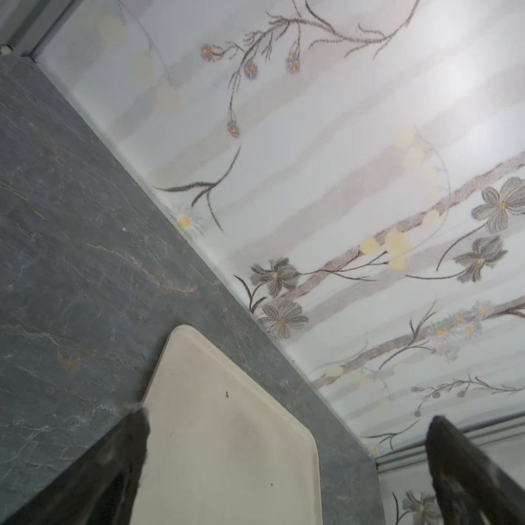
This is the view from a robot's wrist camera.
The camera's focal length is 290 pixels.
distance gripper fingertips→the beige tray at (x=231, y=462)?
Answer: about 13.8 in
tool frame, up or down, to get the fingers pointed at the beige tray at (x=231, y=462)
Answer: down
